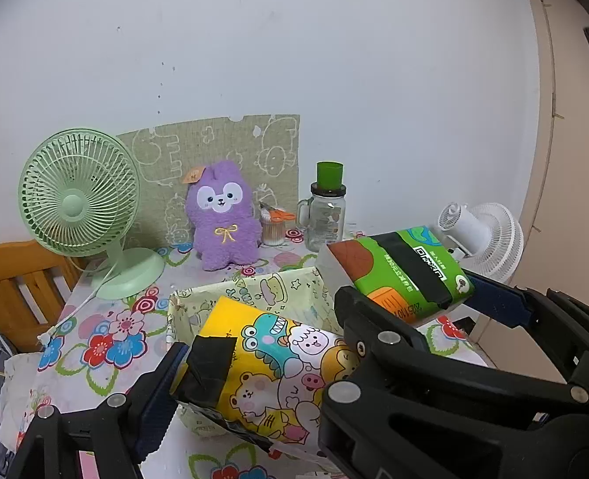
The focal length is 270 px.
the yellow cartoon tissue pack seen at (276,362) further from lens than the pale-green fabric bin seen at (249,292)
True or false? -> False.
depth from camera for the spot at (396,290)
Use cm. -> Around 11 centimetres.
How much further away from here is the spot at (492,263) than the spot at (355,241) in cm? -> Around 47 centimetres.
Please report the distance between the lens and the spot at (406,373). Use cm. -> Around 6 centimetres.
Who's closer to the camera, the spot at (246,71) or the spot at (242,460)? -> The spot at (242,460).
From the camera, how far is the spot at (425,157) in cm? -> Around 71 centimetres.
